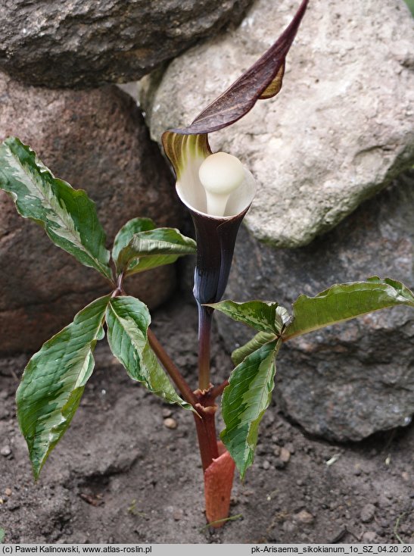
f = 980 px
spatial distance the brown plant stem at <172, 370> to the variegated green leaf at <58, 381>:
80 millimeters
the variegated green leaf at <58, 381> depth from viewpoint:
594 millimeters
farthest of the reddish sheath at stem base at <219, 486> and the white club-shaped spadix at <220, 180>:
the reddish sheath at stem base
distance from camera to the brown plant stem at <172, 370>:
638 millimeters
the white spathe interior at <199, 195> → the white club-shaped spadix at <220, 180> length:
50 millimeters
